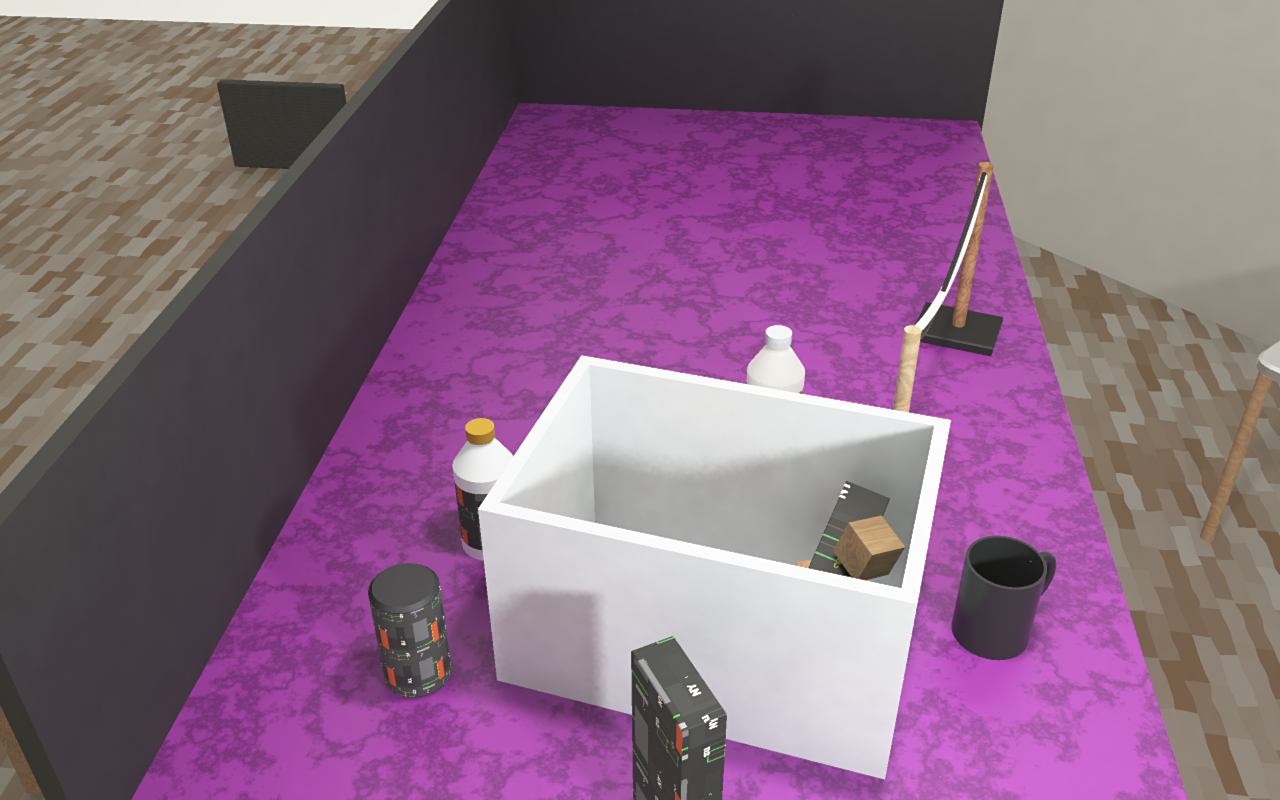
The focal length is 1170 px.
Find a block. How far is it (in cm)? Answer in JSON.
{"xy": [868, 548], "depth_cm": 104.8}
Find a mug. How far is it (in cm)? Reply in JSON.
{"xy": [996, 608], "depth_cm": 113.0}
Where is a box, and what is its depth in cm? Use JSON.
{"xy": [674, 727], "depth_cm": 87.9}
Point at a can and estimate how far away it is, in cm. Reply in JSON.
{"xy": [410, 629], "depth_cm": 107.6}
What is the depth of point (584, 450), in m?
1.248
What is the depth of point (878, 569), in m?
1.069
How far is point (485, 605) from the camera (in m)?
1.235
